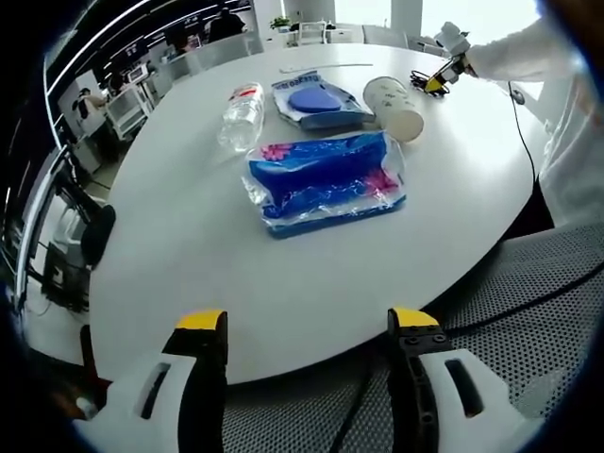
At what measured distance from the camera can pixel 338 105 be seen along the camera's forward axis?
0.263 metres

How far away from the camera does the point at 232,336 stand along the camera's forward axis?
0.123 metres

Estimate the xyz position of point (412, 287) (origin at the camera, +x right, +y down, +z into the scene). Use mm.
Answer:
(80, 49, 132)

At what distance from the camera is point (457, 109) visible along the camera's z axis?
0.298 metres

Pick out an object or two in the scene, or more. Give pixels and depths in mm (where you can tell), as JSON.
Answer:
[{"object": "white round table", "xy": [189, 246], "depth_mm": 165}, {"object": "blue plastic-wrapped package", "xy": [327, 184], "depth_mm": 172}, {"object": "mesh chair", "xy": [547, 283]}, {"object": "clear water bottle", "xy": [243, 115]}, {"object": "flat blue packet", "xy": [316, 102], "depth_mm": 267}, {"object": "thin black cord", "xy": [518, 125]}]

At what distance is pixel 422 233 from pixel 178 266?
0.224 m

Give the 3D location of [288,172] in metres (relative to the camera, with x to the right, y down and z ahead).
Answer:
(-0.017, -0.044, 0.164)

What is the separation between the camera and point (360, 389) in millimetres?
97

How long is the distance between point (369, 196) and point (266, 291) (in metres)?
0.118

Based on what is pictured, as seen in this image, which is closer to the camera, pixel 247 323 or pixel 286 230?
pixel 247 323

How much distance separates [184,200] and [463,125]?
0.479 m

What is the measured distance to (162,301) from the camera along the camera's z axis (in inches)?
5.38

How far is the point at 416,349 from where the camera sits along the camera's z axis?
0.063m

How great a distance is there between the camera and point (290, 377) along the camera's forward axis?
106mm

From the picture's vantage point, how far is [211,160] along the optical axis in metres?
0.230

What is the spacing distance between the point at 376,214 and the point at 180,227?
19.4 centimetres

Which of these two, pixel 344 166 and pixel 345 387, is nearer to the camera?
pixel 345 387

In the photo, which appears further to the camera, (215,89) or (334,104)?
(215,89)
